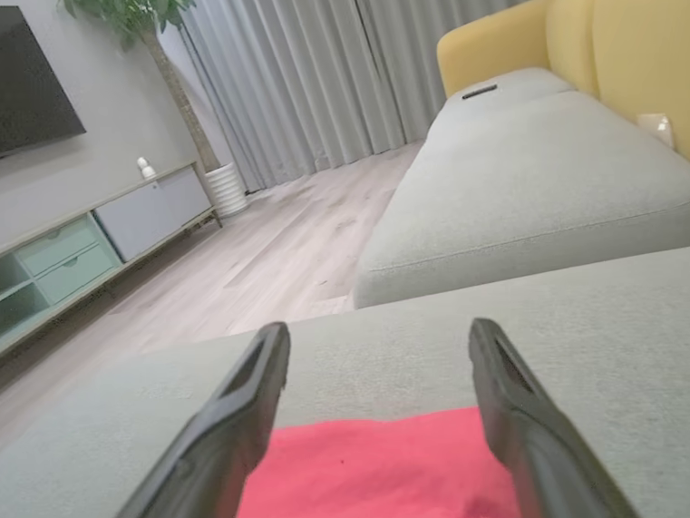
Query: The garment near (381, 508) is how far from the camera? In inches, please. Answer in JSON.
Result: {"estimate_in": 8.4}
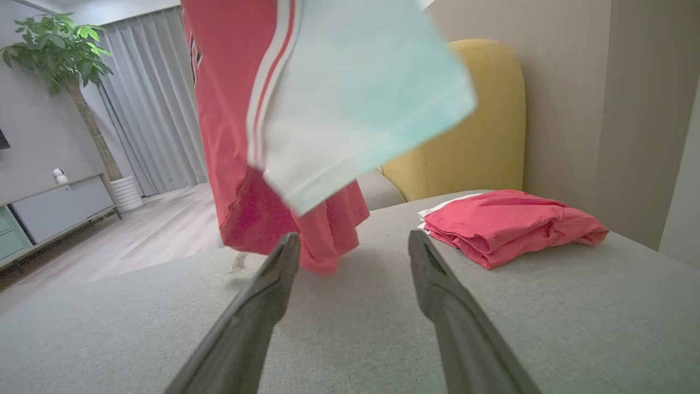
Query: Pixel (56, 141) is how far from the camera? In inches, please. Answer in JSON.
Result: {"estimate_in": 98.7}
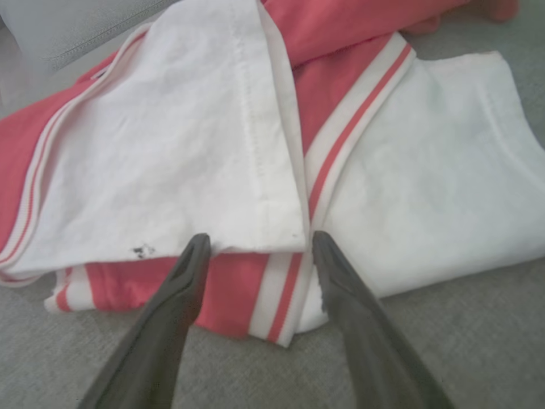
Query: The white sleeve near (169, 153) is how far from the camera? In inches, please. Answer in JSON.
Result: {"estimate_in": 4.3}
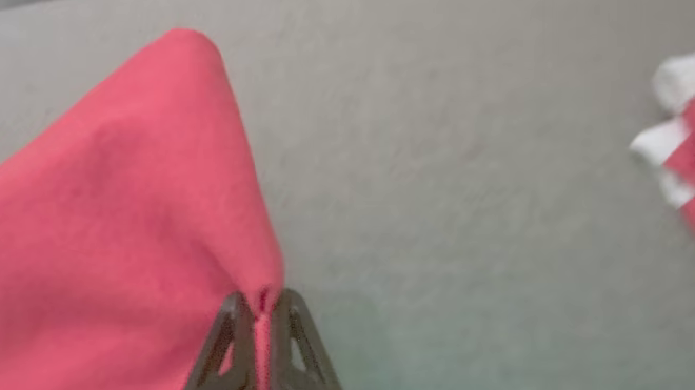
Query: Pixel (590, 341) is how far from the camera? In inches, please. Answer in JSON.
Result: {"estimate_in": 6.0}
